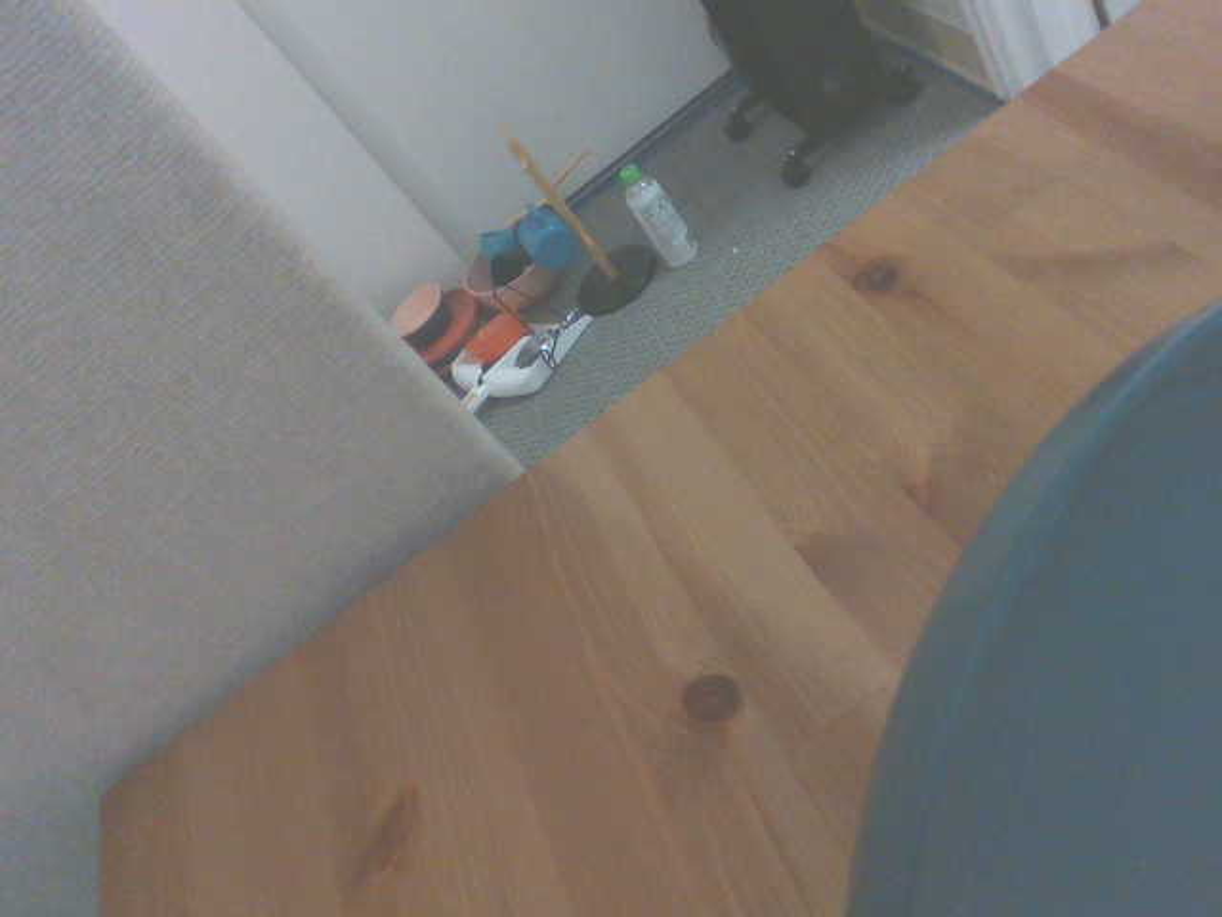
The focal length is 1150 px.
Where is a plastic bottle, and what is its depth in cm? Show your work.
Pixel: (646, 199)
Edges: (626, 167), (687, 262)
Size in pixels = sqrt((687 - 626)**2 + (262 - 167)**2) = 113 px
True size ~ 21.9 cm
Distance = focal length * true size / size in pixels = 1150 * 21.9 / 113 = 222.9 cm
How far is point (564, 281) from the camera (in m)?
2.46
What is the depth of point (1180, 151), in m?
0.49
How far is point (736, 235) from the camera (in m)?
2.23
